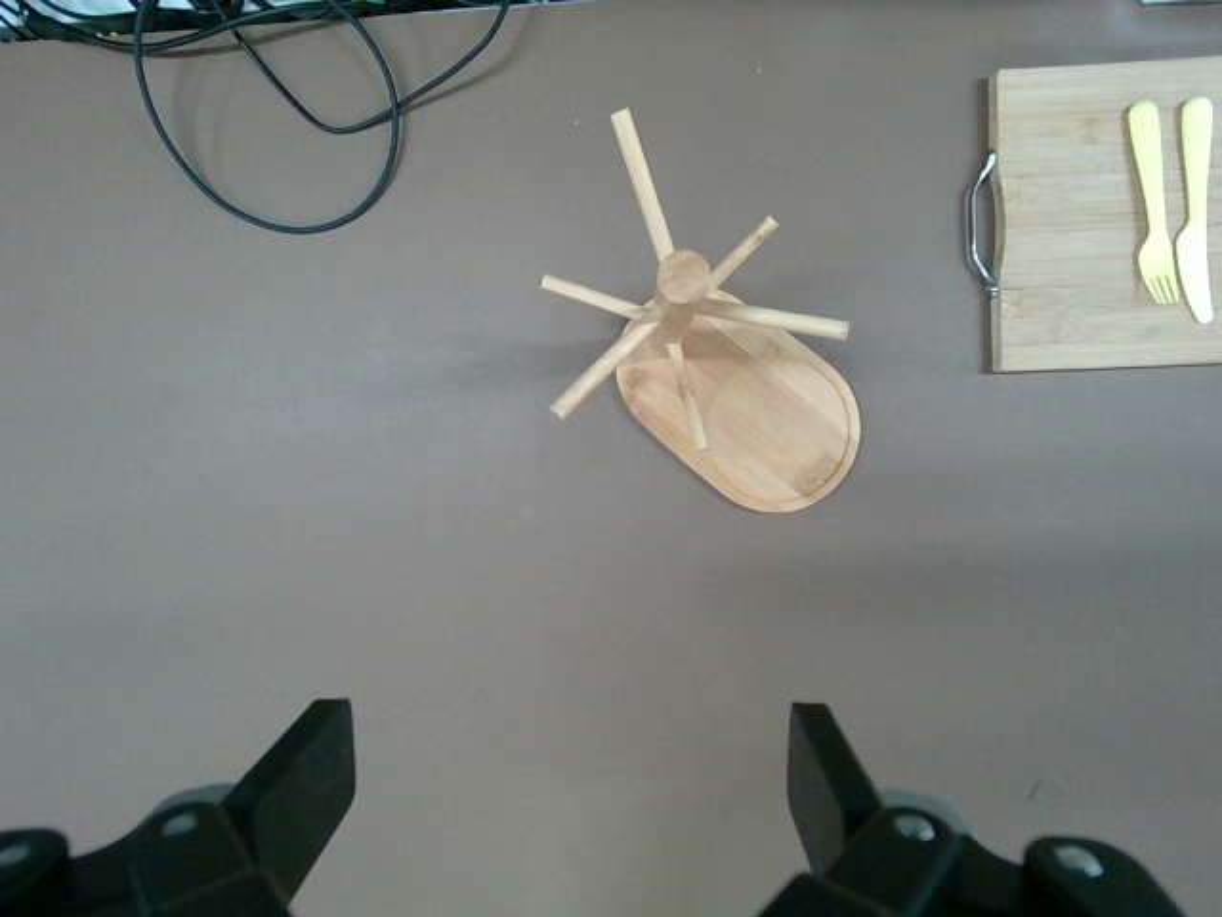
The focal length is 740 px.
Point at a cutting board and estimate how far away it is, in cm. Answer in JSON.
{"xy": [1075, 306], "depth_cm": 59.3}
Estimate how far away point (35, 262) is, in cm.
63.4
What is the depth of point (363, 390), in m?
0.634
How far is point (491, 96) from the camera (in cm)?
61.7
